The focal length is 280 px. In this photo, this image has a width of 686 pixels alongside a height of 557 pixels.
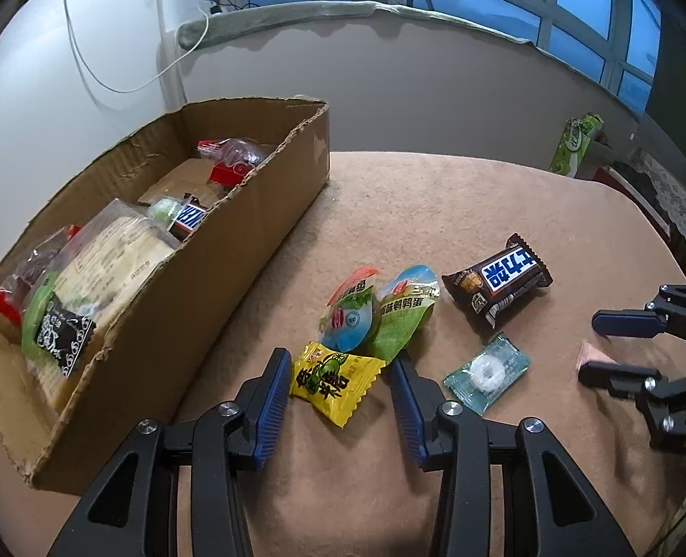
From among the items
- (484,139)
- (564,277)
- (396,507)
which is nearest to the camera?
(396,507)

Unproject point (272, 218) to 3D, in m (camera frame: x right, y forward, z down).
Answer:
(-0.036, 0.141, -0.031)

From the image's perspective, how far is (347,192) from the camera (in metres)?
0.206

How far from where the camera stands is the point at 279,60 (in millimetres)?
462

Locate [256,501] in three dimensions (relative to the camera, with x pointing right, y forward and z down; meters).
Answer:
(-0.034, 0.081, 0.088)

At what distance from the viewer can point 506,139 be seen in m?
0.637

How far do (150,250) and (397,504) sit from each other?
0.517 ft

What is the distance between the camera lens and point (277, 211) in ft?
0.465

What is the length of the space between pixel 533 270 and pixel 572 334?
5.2 cm

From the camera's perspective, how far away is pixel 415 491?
86 millimetres

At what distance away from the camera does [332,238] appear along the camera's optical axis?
17.4cm

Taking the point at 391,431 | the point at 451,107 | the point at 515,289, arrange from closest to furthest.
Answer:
1. the point at 391,431
2. the point at 515,289
3. the point at 451,107

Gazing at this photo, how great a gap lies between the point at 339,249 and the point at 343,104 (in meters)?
0.547

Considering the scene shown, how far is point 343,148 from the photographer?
2.122 ft

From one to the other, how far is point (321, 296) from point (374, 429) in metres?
0.072

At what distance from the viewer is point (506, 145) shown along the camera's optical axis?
2.138 feet

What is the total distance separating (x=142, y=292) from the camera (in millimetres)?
68

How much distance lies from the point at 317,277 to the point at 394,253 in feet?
0.159

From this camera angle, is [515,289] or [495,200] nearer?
[515,289]

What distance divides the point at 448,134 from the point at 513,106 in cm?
22.3

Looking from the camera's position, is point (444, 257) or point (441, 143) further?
point (441, 143)

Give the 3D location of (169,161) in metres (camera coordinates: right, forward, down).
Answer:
(-0.167, 0.217, -0.114)

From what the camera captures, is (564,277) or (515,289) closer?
(515,289)
